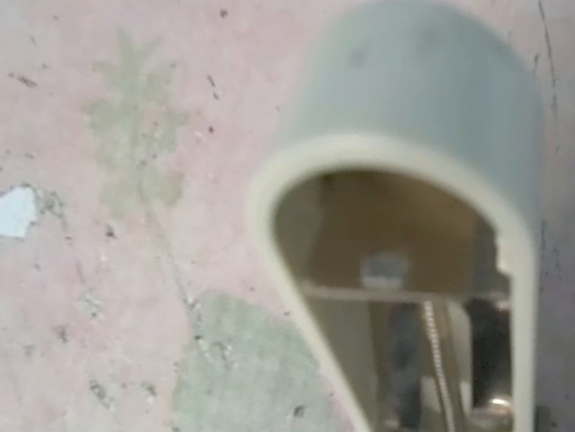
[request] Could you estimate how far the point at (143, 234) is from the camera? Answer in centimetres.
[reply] 13.2
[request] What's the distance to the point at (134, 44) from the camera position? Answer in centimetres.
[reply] 14.1
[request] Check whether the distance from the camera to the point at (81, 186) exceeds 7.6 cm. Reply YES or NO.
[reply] YES
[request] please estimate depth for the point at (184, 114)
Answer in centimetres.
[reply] 13.3
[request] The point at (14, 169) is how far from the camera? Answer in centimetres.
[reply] 14.6
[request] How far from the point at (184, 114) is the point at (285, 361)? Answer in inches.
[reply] 2.0
